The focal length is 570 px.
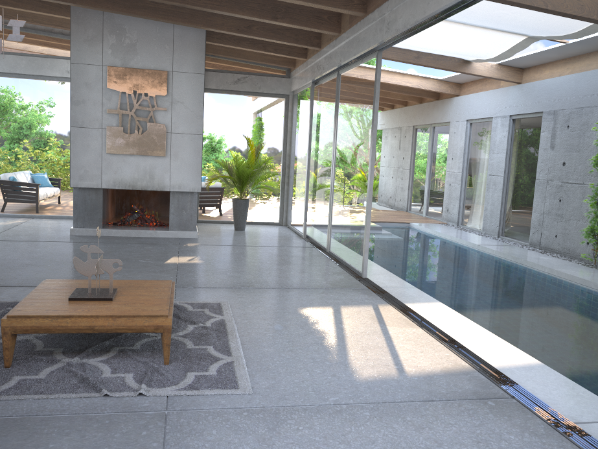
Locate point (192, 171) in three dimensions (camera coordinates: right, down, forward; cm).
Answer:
(-175, -87, 949)

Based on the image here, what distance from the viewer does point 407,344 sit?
4.59 meters

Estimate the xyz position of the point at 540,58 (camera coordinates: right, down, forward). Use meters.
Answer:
(4.28, -2.95, 10.19)

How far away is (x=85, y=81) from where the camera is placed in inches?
355

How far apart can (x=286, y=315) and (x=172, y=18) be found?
539 cm

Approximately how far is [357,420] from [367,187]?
4.17 meters

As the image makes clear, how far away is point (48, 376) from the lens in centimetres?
358

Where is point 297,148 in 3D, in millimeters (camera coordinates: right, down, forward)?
(-37, -1461, 11155)

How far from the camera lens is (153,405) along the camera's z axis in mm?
3272

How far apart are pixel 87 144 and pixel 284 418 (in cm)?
717

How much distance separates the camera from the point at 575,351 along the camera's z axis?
4.82 m

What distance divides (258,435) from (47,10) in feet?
28.1

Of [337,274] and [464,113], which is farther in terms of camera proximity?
[464,113]

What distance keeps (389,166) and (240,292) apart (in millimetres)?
12906

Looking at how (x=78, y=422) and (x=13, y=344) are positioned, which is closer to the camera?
(x=78, y=422)

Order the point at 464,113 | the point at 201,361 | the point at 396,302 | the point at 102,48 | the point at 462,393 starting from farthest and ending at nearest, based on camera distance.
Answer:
1. the point at 464,113
2. the point at 102,48
3. the point at 396,302
4. the point at 201,361
5. the point at 462,393

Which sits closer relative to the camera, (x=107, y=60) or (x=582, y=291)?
(x=582, y=291)

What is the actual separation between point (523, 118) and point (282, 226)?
521 centimetres

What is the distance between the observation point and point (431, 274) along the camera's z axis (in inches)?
310

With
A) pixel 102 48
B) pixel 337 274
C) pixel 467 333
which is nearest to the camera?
pixel 467 333

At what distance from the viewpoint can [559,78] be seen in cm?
996

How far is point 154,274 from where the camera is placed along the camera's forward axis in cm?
667

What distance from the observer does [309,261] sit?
8076 millimetres
